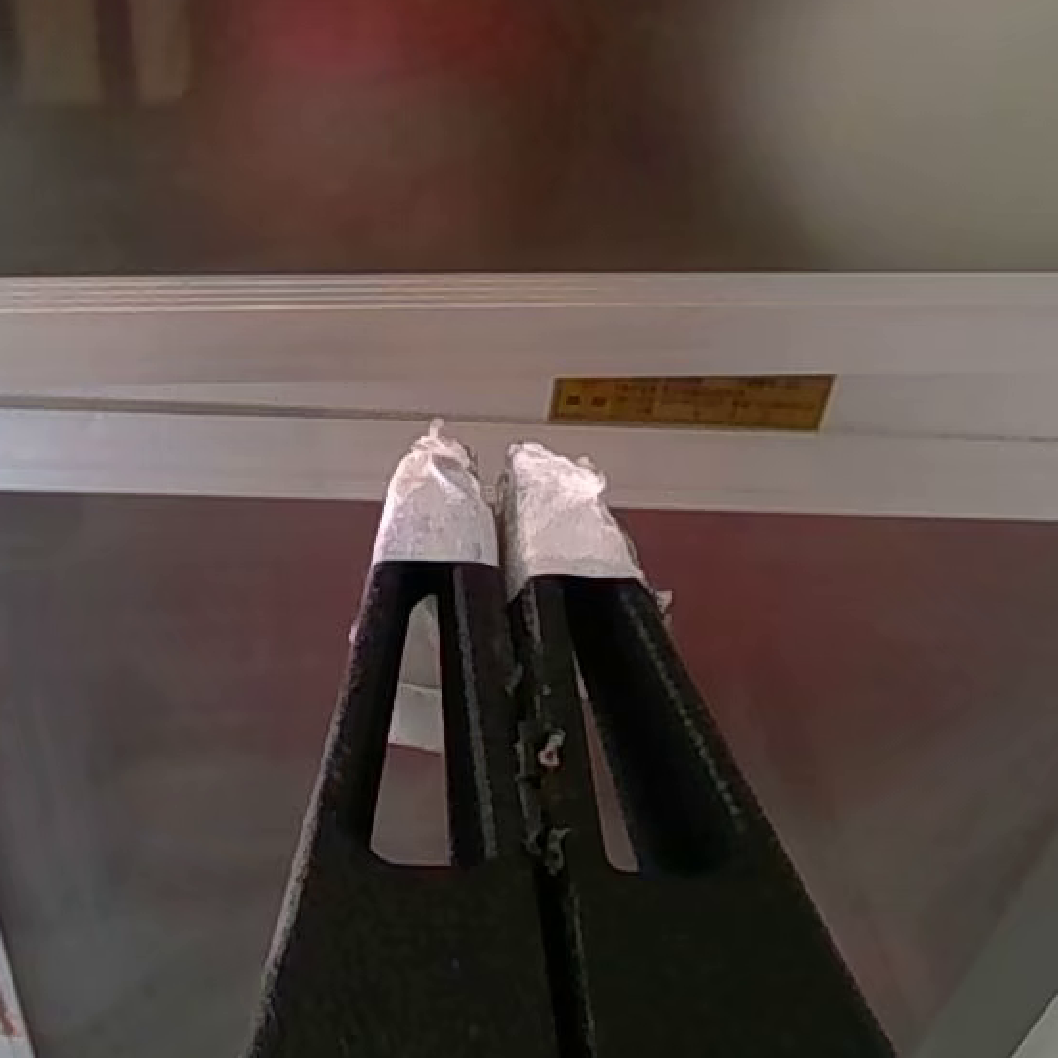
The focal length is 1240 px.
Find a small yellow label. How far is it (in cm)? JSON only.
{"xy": [690, 402], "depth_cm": 38.7}
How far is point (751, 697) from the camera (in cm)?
48.0
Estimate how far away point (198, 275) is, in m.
0.374
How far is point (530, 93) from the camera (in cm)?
34.0
